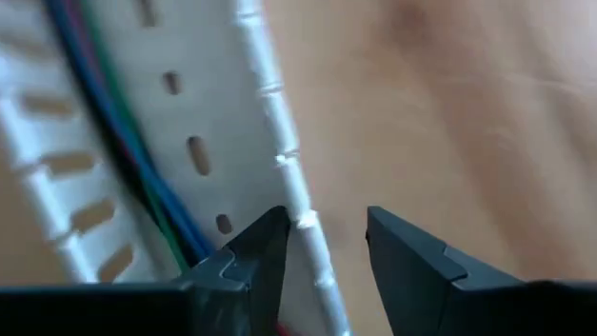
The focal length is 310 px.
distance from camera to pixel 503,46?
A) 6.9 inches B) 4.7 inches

B

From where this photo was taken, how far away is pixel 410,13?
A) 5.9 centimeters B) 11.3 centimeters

B

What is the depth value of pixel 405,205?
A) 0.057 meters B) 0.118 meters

B

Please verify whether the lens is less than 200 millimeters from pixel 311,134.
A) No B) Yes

B

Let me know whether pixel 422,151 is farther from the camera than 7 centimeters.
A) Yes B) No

A

